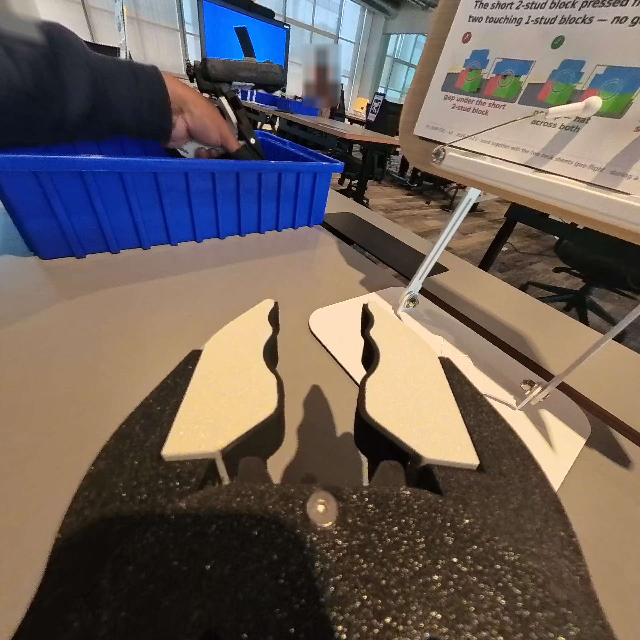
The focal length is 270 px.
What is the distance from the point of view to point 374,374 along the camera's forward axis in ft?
0.281

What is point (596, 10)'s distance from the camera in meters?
0.158

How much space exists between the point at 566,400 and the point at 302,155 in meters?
0.508

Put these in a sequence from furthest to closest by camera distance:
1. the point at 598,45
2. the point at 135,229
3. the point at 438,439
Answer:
1. the point at 135,229
2. the point at 598,45
3. the point at 438,439

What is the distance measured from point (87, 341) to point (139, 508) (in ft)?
0.720

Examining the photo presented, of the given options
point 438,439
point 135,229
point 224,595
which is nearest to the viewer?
point 224,595

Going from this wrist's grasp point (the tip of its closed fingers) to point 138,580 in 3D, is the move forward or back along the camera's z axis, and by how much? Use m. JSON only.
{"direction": "back", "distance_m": 0.103}

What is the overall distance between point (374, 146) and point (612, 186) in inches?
99.68

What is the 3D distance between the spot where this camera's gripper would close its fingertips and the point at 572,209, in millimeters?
174

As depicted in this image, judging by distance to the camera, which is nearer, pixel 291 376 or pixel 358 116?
pixel 291 376

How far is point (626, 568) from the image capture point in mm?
154

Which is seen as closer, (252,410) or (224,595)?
(224,595)

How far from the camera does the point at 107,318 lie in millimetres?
235

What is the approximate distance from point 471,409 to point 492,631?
46 mm

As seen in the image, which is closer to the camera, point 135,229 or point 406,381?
point 406,381

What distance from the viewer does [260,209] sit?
39.3 cm

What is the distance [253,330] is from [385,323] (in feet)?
0.174

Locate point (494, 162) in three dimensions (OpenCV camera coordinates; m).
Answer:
(0.128, -0.116, 0.197)

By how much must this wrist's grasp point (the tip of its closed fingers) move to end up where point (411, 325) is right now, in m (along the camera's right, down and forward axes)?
(0.097, 0.014, 0.140)

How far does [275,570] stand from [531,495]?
0.054 meters

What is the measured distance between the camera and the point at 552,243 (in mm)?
3337

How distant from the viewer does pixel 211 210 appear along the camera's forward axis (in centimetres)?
35.3

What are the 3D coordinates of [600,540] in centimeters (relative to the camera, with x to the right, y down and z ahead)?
(17.1, 13.4, 16.3)

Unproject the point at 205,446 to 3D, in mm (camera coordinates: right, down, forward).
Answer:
(-27, 30, 64)

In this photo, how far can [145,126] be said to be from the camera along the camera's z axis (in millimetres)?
311

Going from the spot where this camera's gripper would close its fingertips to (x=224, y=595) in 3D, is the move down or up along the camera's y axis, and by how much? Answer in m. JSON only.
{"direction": "down", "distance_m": 0.049}

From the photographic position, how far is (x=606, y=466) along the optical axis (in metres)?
0.203
